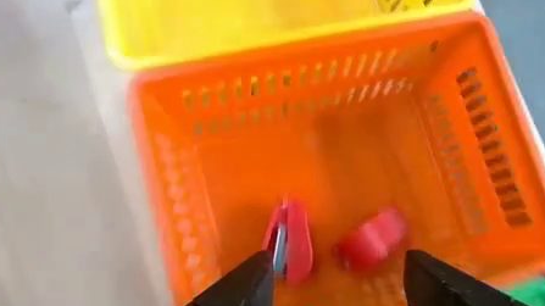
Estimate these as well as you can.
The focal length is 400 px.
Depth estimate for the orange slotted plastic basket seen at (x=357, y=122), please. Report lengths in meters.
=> 0.212 metres
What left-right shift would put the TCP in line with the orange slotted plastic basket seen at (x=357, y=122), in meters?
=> Right by 0.016 metres
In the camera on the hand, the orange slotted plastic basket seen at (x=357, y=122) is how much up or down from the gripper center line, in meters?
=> Up by 0.019 metres
